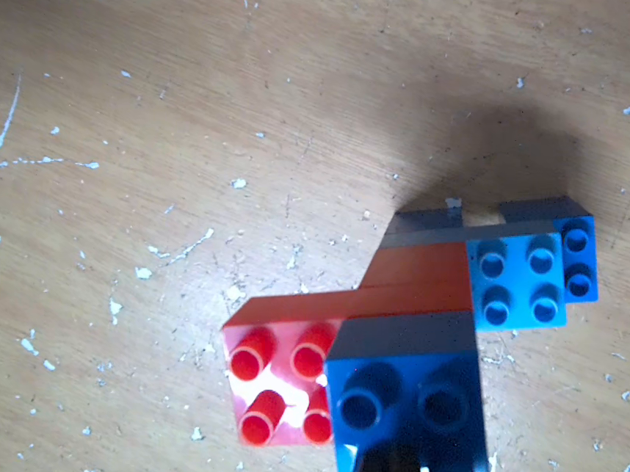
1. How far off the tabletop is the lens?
22.4 centimeters
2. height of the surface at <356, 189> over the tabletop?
0.0 centimeters
